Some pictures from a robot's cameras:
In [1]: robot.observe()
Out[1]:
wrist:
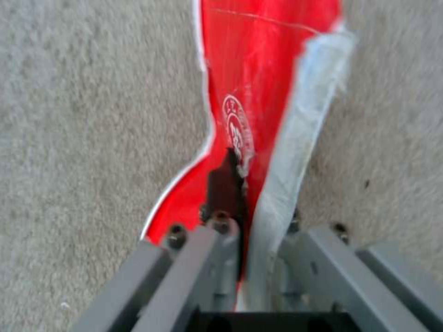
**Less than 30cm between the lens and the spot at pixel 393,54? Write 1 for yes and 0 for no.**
1

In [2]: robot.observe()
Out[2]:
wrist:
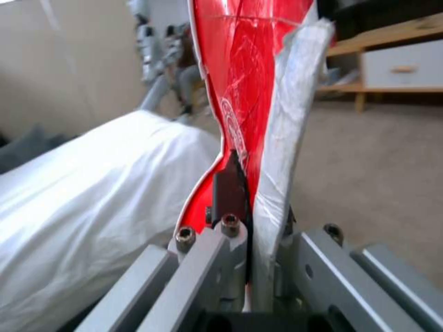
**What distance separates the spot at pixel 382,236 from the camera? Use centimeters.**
About 84.3cm.

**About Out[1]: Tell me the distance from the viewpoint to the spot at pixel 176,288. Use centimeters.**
Approximately 6.1cm.

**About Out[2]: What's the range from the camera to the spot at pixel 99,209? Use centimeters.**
It's roughly 56.9cm from the lens.

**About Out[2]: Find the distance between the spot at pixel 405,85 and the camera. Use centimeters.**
Close to 132.3cm.

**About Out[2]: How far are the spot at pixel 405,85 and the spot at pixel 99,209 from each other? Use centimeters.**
About 164.5cm, straight-line.

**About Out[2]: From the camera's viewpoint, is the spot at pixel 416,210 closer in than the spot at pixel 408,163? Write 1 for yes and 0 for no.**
1

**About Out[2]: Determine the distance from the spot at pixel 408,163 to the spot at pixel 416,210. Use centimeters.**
I get 28.6cm.

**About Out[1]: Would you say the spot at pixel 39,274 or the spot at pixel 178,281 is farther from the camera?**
The more distant is the spot at pixel 39,274.

